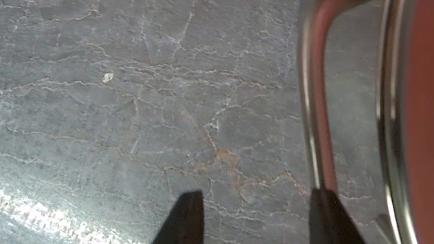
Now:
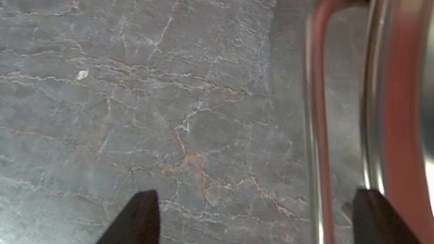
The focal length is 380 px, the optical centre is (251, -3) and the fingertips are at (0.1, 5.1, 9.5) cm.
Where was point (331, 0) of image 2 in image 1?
out of view
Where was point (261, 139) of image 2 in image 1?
[294, 133]
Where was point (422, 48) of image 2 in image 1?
out of view
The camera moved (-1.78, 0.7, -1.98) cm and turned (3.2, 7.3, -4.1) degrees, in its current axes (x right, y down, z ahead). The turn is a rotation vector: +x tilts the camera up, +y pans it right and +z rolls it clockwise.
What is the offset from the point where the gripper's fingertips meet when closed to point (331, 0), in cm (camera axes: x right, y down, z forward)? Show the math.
Same point in image 1: out of view, so can't triangulate
Depth by eye: about 12.9 cm
Right of the camera = (x - centre x) * depth / focal length = (331 - 251) * 12.9 / 380 = 2.7 cm
Down from the camera = (y - centre y) * depth / focal length = (0 - (-3)) * 12.9 / 380 = 0.1 cm
Offset = (right, down, depth) - fingertips = (2.7, 0.1, 12.9) - (0.1, 5.1, 9.5) = (2.6, -5.0, 3.4) cm
Between the fingers? no
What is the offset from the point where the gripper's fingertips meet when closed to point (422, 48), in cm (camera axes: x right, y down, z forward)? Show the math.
Same point in image 1: out of view, so can't triangulate
Depth by eye: about 13.2 cm
Right of the camera = (x - centre x) * depth / focal length = (422 - 251) * 13.2 / 380 = 5.9 cm
Down from the camera = (y - centre y) * depth / focal length = (48 - (-3)) * 13.2 / 380 = 1.8 cm
Offset = (right, down, depth) - fingertips = (5.9, 1.8, 13.2) - (0.1, 5.1, 9.5) = (5.8, -3.3, 3.7) cm
Between the fingers? no
